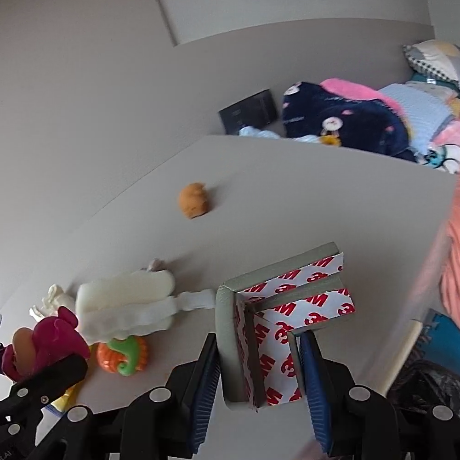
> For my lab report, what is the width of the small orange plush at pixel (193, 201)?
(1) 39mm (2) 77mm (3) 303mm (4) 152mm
1
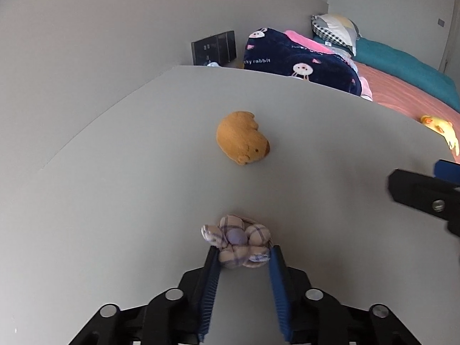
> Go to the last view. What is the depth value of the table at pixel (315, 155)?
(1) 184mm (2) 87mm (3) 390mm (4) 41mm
1
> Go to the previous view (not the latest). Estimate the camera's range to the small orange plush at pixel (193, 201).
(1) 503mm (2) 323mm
2
